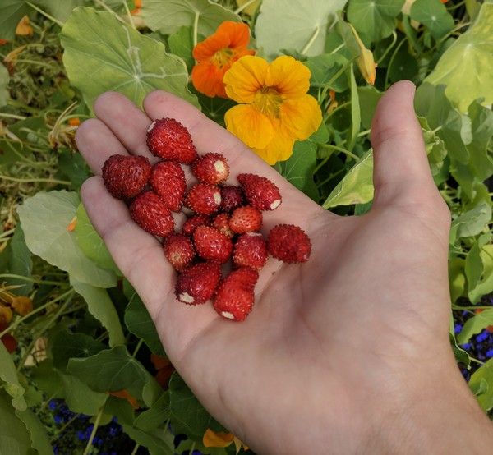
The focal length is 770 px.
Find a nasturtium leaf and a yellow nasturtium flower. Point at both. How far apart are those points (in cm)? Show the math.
Nasturtium leaf: pixel (117, 59), depth ≈ 40.6 cm
Yellow nasturtium flower: pixel (270, 105), depth ≈ 39.9 cm
Gap across the image ≈ 8.4 cm
Depth gap = 40.6 - 39.9 = 0.7 cm
Distance = √(gap across the image² + depth gap²) = √(8.4² + 0.7²) = 8.4 cm
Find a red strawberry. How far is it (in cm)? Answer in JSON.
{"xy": [236, 294], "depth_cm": 35.0}
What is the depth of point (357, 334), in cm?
32.3
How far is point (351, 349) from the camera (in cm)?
32.2
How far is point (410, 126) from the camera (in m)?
0.34
